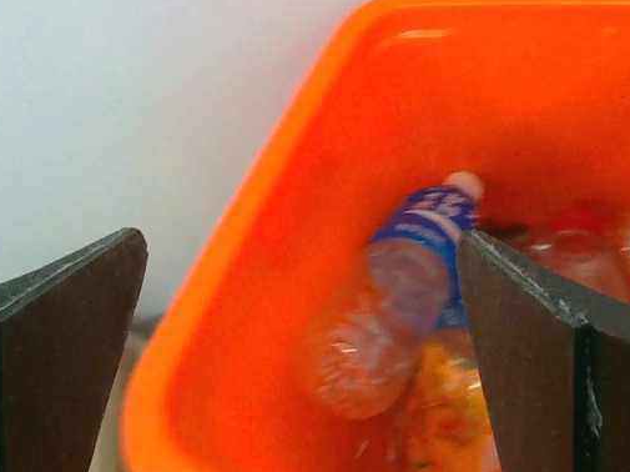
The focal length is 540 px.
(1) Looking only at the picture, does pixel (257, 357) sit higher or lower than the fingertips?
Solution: Lower.
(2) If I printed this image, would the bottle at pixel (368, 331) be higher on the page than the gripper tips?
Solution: No.
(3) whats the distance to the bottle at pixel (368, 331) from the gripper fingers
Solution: Around 0.164 m.
